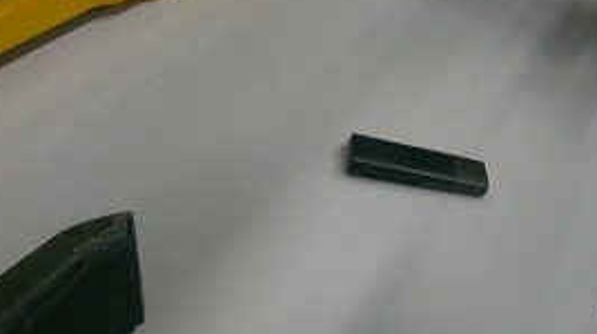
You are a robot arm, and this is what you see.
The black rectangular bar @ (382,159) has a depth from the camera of 19.7 cm.
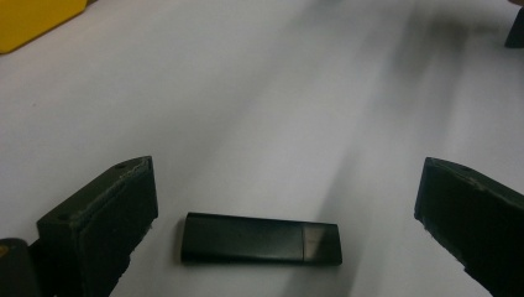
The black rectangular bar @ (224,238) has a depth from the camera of 9.8 cm.
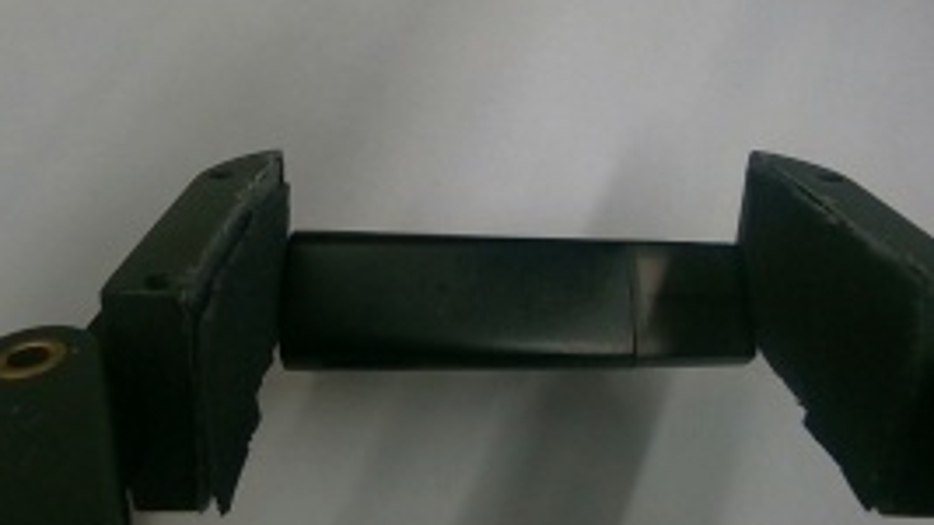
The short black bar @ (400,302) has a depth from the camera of 8.3 cm.
